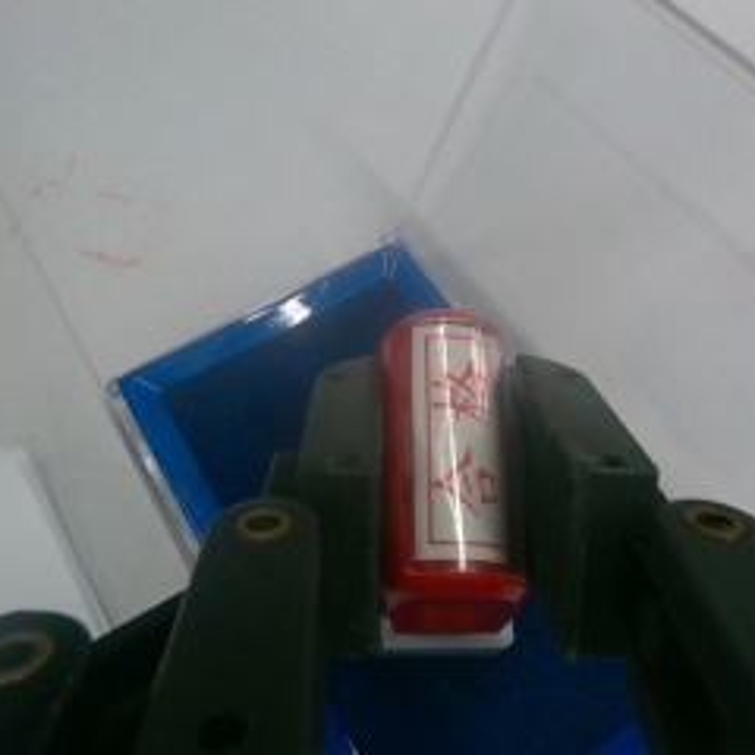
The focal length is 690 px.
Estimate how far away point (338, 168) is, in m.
0.223
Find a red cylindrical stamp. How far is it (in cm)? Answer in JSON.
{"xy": [454, 580], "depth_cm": 8.3}
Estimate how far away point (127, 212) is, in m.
0.212
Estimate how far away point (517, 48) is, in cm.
25.0
